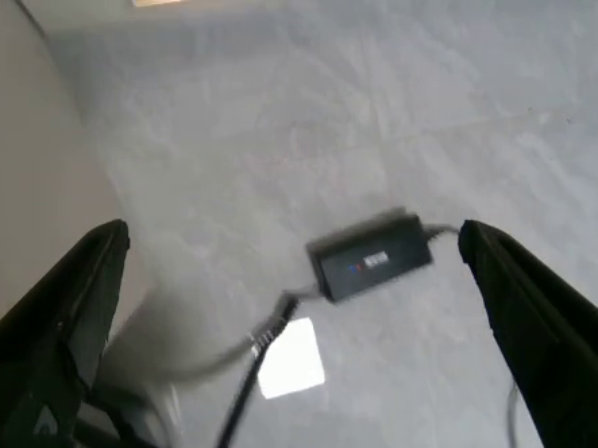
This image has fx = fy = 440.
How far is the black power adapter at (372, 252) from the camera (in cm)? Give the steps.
Physical size: about 22.0 cm
Endpoints: (316, 275), (426, 231)
Apparent size = sqrt((426 - 316)^2 + (275 - 231)^2) = 118 px
Depth = focal length * physical size / apparent size = 440 * 22.0 / 118 = 82.0 cm
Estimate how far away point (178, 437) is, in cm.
79.7
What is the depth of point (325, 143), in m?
0.818
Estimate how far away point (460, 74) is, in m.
0.857
